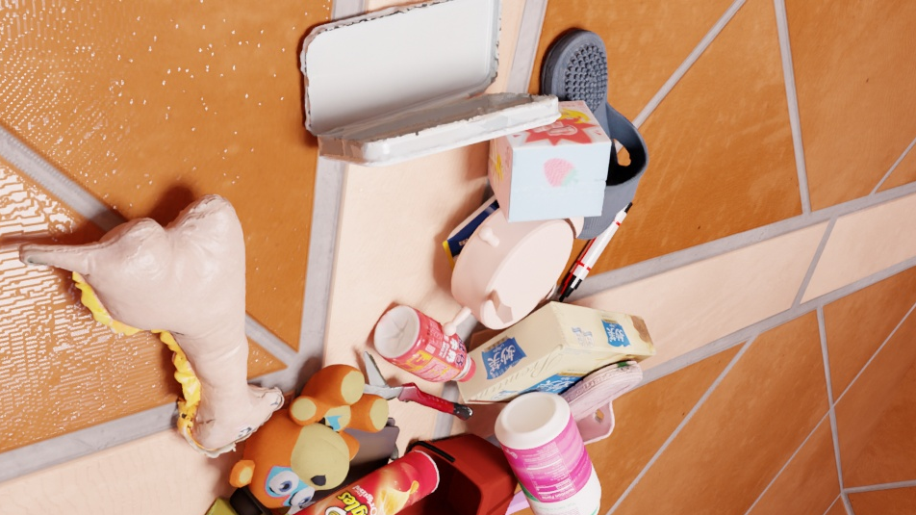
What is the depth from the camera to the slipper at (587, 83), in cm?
92.4
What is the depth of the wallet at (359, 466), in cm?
94.8
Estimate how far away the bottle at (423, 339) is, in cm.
92.4
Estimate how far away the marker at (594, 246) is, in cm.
106.7
